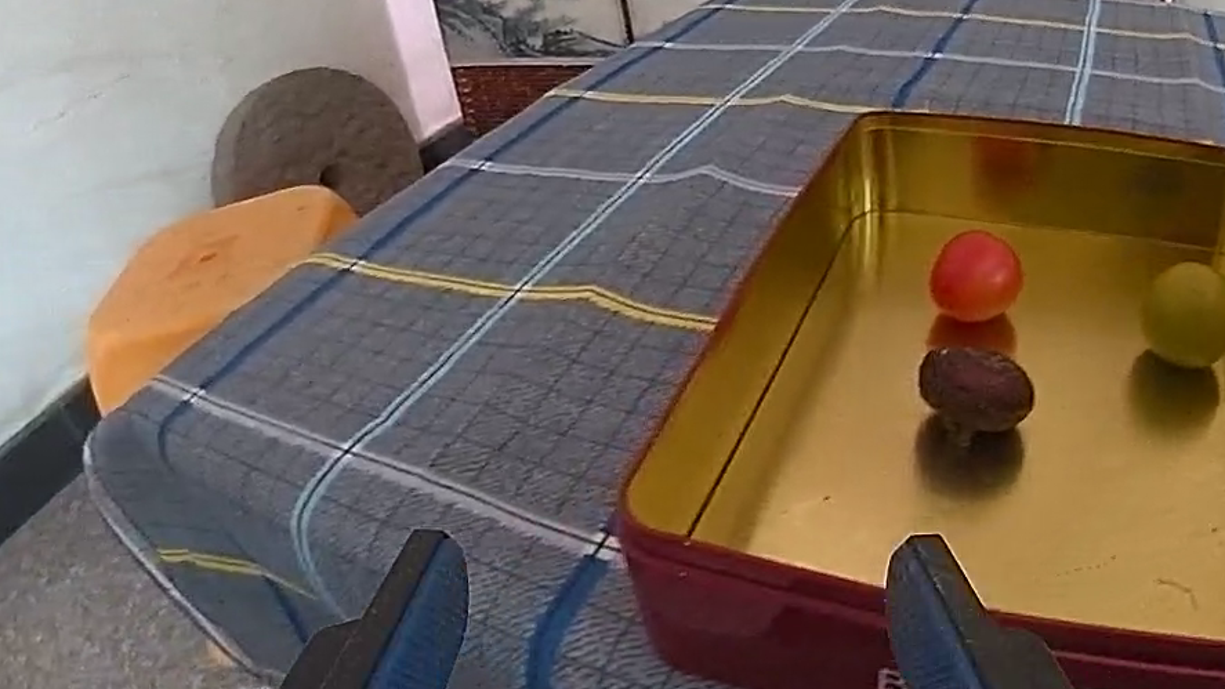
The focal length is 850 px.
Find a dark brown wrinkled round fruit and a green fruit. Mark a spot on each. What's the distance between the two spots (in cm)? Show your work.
Dark brown wrinkled round fruit: pixel (979, 390), depth: about 23.2 cm
Green fruit: pixel (1193, 303), depth: about 23.9 cm
Difference across the image: about 8.6 cm
Depth difference = 23.9 - 23.2 = 0.7 cm
Distance = sqrt(difference across the image^2 + depth difference^2) = sqrt(8.6^2 + 0.7^2) = 8.6 cm
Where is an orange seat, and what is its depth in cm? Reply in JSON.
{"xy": [196, 271], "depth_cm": 80.6}
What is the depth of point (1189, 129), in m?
0.41
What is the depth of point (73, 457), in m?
1.27
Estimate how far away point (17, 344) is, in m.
1.17
